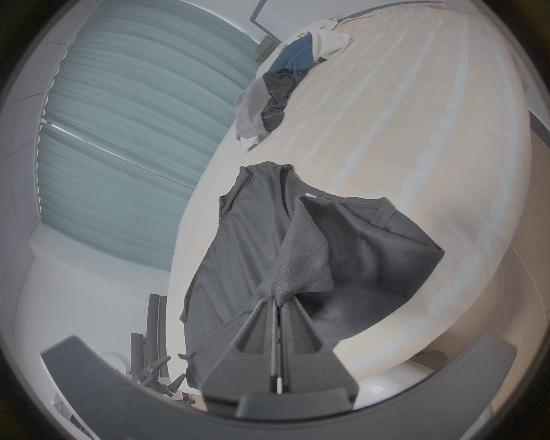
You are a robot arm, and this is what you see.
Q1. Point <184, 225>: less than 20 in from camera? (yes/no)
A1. no

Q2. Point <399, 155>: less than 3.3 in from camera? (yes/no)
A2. no

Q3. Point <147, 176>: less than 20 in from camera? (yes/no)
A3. no

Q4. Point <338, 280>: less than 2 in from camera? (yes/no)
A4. no

